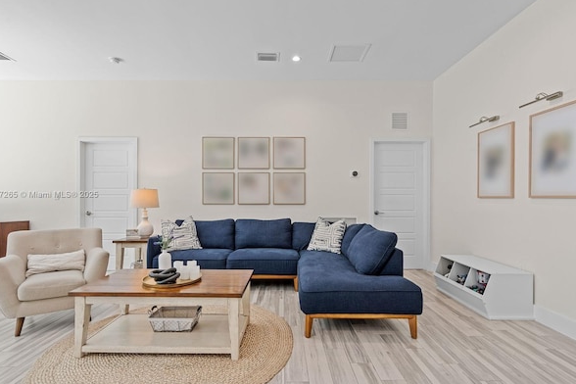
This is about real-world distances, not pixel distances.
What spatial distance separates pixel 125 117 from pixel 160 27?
6.42 feet

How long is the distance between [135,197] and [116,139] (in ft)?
4.17

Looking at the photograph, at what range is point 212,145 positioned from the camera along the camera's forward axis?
4.80 m

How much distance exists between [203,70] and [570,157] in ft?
14.0

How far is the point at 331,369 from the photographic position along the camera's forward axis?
6.62ft

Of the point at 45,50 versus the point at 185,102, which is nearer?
the point at 45,50

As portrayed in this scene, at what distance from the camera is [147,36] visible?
3501 millimetres

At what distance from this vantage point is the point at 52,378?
1870 millimetres

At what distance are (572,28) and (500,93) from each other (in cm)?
88

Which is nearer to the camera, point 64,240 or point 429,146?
point 64,240

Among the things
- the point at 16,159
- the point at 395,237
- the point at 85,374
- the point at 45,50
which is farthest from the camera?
the point at 16,159

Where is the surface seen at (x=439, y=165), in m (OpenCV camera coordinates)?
(2.31, -0.41, 4.69)

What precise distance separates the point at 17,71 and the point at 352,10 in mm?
4714

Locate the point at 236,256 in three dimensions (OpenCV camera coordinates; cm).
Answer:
(-65, 80, 382)

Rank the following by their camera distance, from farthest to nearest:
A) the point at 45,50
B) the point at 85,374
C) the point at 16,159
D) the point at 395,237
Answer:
the point at 16,159 > the point at 45,50 > the point at 395,237 > the point at 85,374

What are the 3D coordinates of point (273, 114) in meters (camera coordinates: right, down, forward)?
(-0.22, -1.23, 4.83)

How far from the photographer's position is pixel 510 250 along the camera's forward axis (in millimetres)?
3168

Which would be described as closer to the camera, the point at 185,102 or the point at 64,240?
the point at 64,240

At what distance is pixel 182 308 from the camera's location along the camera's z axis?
2.51 metres

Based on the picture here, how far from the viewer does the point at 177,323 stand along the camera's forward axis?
231 centimetres

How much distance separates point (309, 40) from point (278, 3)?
76cm

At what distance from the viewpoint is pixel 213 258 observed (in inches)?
148

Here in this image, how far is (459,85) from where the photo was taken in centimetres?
414
